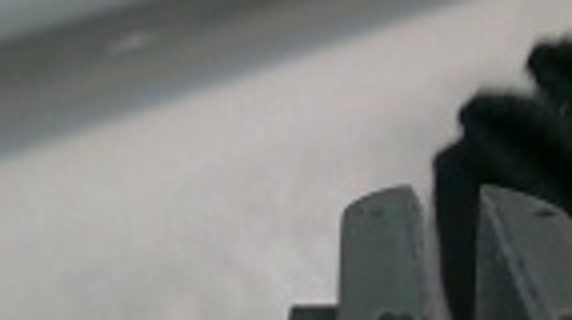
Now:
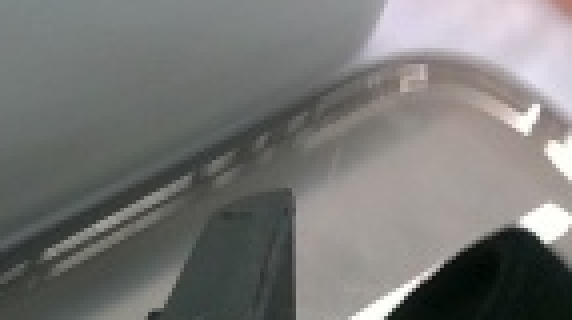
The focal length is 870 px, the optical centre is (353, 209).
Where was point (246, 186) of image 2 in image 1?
out of view
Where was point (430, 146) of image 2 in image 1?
out of view
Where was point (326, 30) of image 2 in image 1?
out of view
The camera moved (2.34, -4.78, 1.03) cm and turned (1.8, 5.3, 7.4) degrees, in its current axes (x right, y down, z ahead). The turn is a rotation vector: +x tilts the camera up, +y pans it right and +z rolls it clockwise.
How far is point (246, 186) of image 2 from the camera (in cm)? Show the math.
In image 1: out of view, so can't triangulate
Depth by eye ≈ 19.6 cm
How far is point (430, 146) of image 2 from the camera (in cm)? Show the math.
In image 1: out of view, so can't triangulate
Depth by eye ≈ 21.3 cm
